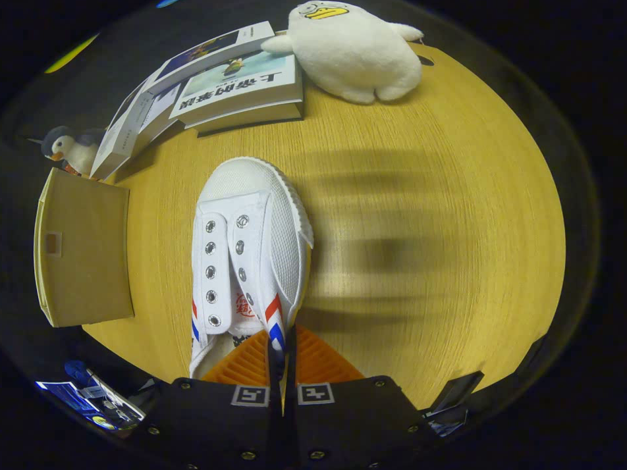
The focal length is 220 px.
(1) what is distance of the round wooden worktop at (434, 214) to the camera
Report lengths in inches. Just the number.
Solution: 7.9
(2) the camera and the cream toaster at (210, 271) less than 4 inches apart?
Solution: Not visible.
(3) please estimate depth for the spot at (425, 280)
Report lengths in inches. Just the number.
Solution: 7.7
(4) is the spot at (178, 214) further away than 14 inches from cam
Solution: No.
